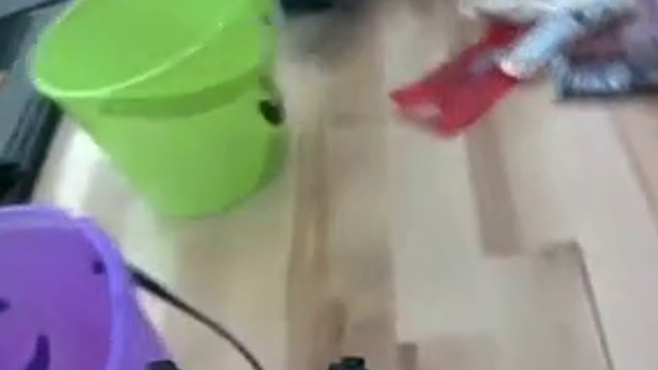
The depth gap between point (594, 357) and the farther point (285, 292) is 3 in.
Point (33, 287) sits 13 in from the camera.
Ranking point (49, 315) and point (266, 119) by depth, the farther comes out as point (266, 119).
Ranking point (123, 361) and point (88, 338) by depth, the farther comes out as point (88, 338).
